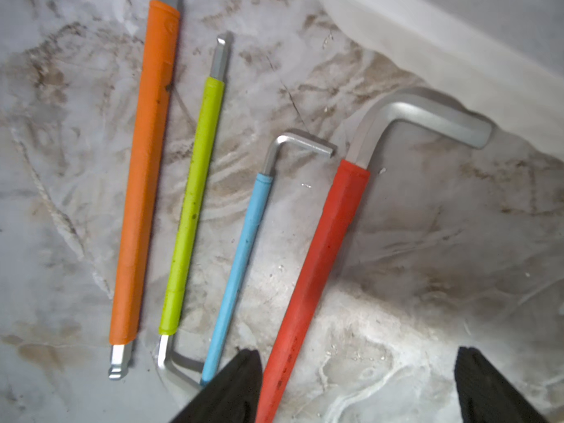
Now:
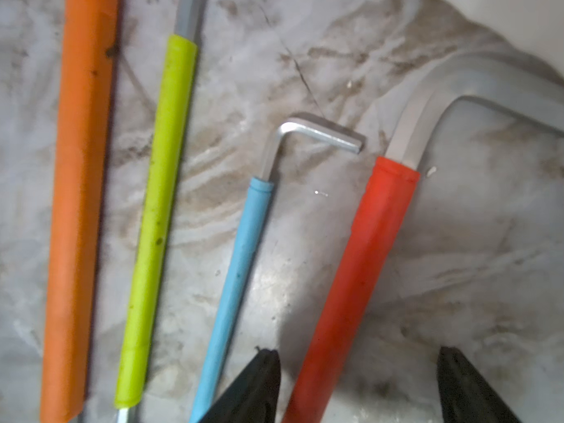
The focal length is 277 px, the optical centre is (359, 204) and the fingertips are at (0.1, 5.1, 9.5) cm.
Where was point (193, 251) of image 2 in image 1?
[216, 224]
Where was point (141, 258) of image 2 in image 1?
[181, 228]
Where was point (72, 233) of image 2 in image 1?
[138, 210]
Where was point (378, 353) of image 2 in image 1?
[345, 304]
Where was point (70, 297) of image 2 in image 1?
[134, 254]
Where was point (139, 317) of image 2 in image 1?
[178, 270]
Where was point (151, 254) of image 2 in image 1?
[189, 226]
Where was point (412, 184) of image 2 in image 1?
[364, 179]
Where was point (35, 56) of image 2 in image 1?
[118, 89]
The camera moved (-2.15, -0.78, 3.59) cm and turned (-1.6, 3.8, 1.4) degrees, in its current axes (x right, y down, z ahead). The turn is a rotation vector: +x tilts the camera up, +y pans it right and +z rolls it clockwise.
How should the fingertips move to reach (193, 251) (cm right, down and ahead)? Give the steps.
Match in image 1: (216, 224)
Lens distortion: small
With the camera's turn undone = (216, 224) rotated by (1.6, -3.8, -1.4) degrees = (193, 221)
Shift in y = 221 - 251 = -30 px
Pixels from centre = 221 - 204 = 17 px
Depth = (focal length × move down - pixels from centre × move ahead) / shift = (277 × (-0.78) - 17 × 3.59) / (-30) = (-216.06 - 61.03) / (-30) = -277.09 / (-30) = 9.2 cm
Right of the camera ≈ -5.6 cm
Down from the camera ≈ 1.4 cm
Offset = (right, down, depth) - fingertips = (-5.6, 1.4, 9.2) - (0.1, 5.1, 9.5) = (-5.7, -3.7, -0.3) cm
Between the fingers? no
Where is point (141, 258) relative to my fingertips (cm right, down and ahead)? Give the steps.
Match in image 1: (181, 228)
Lens distortion: small
With the camera's turn undone = (181, 228) rotated by (1.6, -3.8, -1.4) degrees = (155, 226)
Shift in y = 226 - 258 = -32 px
Pixels from centre = 226 - 204 = 22 px
Depth = (focal length × move down - pixels from centre × move ahead) / shift = (277 × (-0.78) - 22 × 3.59) / (-32) = (-216.06 - 78.98) / (-32) = -295.04 / (-32) = 9.2 cm
Right of the camera = (x - centre x) × depth / focal length = (141 - 359) × 9.2 / 277 = -7.2 cm
Down from the camera = (y - centre y) × depth / focal length = (258 - 204) × 9.2 / 277 = 1.8 cm
Offset = (right, down, depth) - fingertips = (-7.2, 1.8, 9.2) - (0.1, 5.1, 9.5) = (-7.3, -3.3, -0.3) cm
Between the fingers? no
